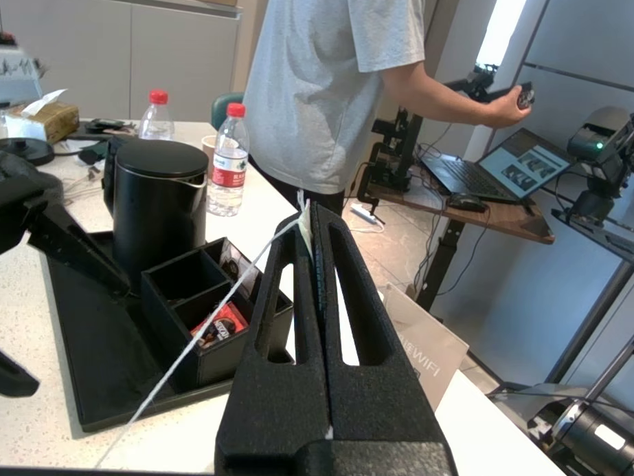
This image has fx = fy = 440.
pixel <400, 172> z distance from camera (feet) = 4.3
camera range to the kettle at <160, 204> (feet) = 1.8
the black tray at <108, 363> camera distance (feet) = 1.6
